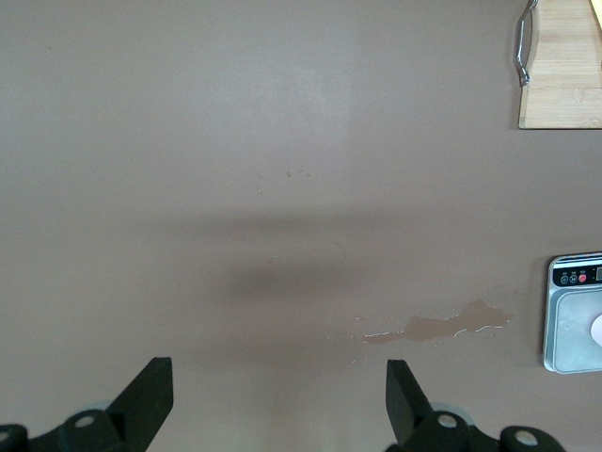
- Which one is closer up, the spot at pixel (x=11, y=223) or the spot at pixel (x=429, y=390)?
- The spot at pixel (x=11, y=223).
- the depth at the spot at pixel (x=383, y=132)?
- 53 cm.
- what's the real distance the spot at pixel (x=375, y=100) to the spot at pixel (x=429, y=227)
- 21 cm.
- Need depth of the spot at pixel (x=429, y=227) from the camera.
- 56 cm.
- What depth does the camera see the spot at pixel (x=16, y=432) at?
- 10 cm.
